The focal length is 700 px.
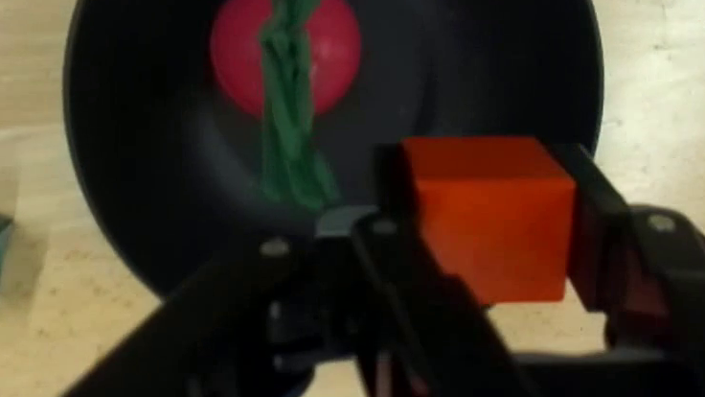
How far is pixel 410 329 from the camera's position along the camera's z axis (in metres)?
0.09

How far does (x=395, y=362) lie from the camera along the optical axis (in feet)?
0.31

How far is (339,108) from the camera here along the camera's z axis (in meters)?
0.28

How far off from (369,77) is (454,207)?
0.14 m

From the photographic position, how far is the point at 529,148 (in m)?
0.16

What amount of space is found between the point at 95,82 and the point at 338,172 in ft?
0.34

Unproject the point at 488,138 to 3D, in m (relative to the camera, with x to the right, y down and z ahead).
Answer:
(0.033, -0.014, 0.167)

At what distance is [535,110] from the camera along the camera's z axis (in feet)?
0.85

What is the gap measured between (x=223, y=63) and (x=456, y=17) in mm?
100

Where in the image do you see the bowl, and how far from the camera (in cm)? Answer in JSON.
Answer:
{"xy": [136, 185], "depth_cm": 23.4}

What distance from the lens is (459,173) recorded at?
0.15m

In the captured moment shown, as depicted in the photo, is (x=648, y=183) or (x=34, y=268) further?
(x=648, y=183)

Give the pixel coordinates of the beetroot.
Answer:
(284, 52)

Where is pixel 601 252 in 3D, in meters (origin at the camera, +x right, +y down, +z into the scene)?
(0.049, 0.011, 0.138)

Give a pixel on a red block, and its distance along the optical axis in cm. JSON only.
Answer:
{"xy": [495, 233], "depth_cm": 14.8}

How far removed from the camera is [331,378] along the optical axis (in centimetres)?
31.6

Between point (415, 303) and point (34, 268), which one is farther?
point (34, 268)

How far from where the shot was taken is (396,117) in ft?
0.93

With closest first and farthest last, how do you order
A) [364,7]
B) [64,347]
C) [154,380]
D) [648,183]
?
1. [154,380]
2. [364,7]
3. [64,347]
4. [648,183]

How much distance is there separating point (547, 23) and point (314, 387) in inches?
7.21
